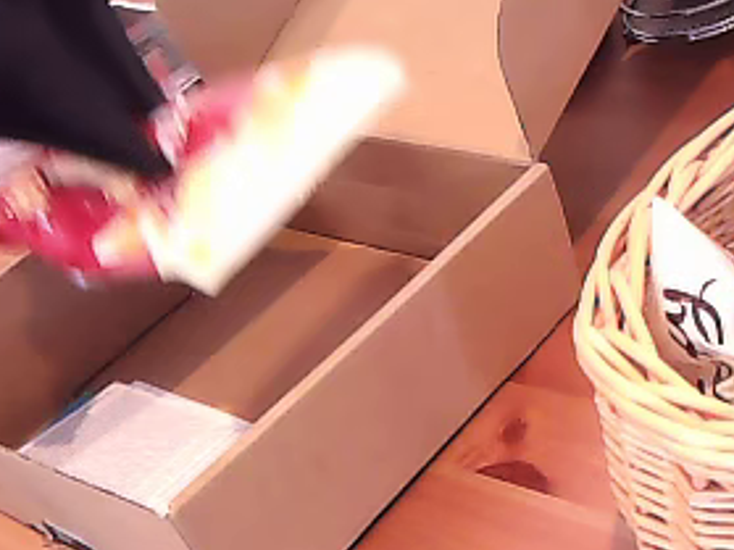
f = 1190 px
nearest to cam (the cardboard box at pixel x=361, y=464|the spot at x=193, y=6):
cardboard box at pixel x=361, y=464
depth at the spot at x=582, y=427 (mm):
436
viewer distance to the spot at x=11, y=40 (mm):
434
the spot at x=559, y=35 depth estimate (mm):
458
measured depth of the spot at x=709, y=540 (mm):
274
